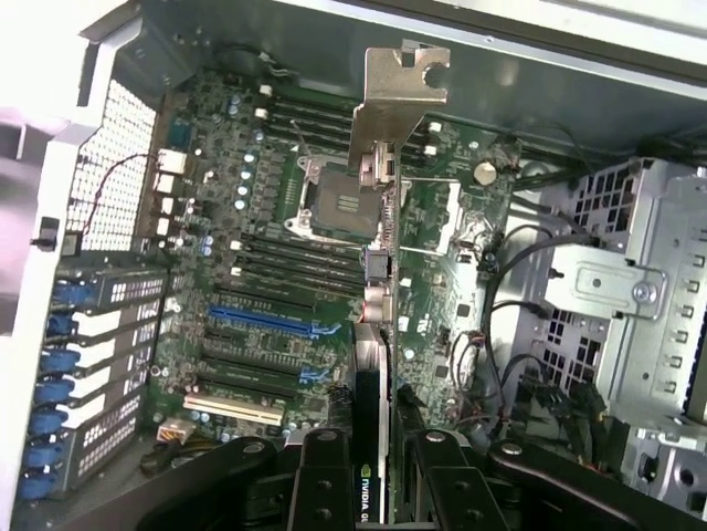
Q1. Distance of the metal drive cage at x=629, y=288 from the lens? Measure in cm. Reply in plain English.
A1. Looking through the camera, the metal drive cage at x=629, y=288 is about 31.3 centimeters away.

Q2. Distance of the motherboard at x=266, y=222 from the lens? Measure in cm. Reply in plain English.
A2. Looking through the camera, the motherboard at x=266, y=222 is about 38.3 centimeters away.

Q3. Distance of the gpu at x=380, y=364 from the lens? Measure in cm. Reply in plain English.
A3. Looking through the camera, the gpu at x=380, y=364 is about 14.0 centimeters away.

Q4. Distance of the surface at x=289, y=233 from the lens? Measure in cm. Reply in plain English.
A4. Looking through the camera, the surface at x=289, y=233 is about 38.4 centimeters away.

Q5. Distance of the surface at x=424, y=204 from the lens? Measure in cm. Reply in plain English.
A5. Looking through the camera, the surface at x=424, y=204 is about 38.6 centimeters away.

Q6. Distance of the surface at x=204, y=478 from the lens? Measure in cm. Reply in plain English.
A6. Looking through the camera, the surface at x=204, y=478 is about 8.6 centimeters away.

